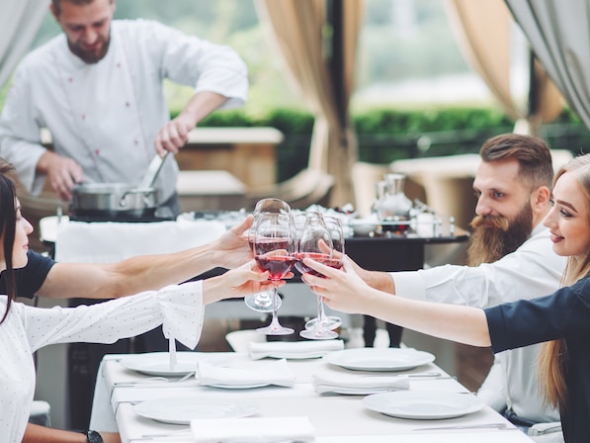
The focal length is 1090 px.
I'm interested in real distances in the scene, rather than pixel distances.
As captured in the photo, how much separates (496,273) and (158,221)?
1.30m

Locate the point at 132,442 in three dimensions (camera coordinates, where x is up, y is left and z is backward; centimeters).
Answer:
(-37, 27, -183)

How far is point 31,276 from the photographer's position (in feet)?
8.76

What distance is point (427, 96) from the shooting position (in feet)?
36.7

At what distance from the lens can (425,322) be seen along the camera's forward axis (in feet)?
6.97

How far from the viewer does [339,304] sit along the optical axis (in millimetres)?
2121

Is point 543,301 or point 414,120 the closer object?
point 543,301

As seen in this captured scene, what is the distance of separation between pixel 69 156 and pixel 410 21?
757cm

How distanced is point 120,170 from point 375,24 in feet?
24.3

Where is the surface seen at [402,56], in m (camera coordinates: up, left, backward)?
(1.70, -1.11, -11.22)

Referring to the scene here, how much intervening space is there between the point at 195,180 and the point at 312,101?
0.96 m

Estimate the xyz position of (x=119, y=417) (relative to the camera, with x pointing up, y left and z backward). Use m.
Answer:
(-0.36, 0.33, -2.02)

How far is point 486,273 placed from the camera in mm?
2587

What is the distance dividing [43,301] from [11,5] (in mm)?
1190

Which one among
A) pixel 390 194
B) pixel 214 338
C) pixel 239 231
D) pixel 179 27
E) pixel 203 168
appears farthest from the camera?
pixel 179 27

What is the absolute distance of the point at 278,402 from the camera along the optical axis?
2109mm

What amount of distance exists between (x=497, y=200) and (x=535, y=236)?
0.21 m

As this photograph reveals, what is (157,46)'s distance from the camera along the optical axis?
4191 millimetres

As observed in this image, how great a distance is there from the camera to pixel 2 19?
10.7 feet

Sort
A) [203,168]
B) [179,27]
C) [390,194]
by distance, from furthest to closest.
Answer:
[179,27] > [203,168] > [390,194]

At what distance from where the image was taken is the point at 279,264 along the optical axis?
7.25 ft

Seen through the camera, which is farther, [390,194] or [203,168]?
[203,168]
